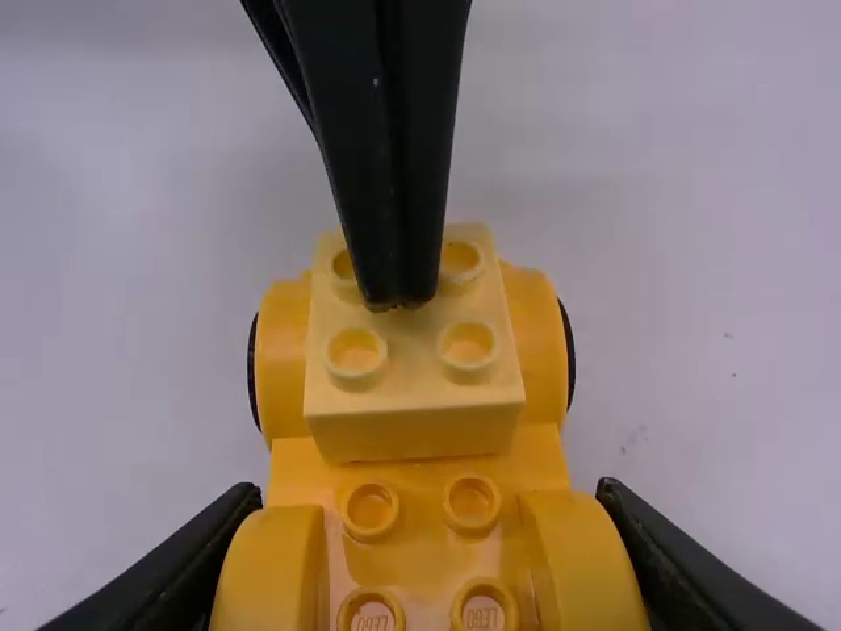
Operator: Is the curved mudguards seen at 270,579 rightward of where the gripper currently is? (yes/no)
Robot: No
Operator: Which way is the pale yellow block seen at 414,380 from the hand, and how far along each of the hand's axes? [metres] Number only. Use signs: + is right and down and forward.
Robot: (-0.002, -0.033, -0.008)
